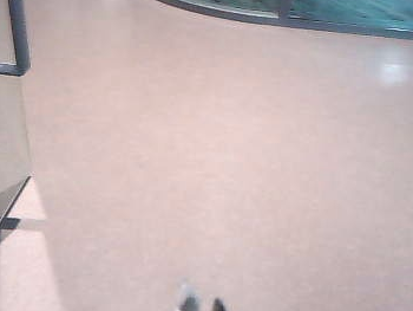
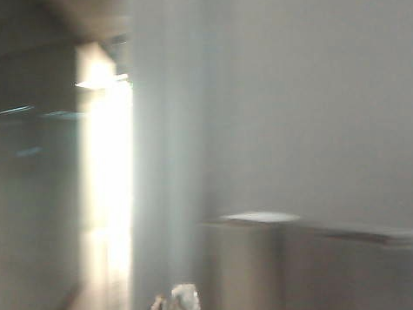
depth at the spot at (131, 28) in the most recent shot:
0.23 meters
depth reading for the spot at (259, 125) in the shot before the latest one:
1.73 meters
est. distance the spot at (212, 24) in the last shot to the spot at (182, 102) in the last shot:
0.05 meters
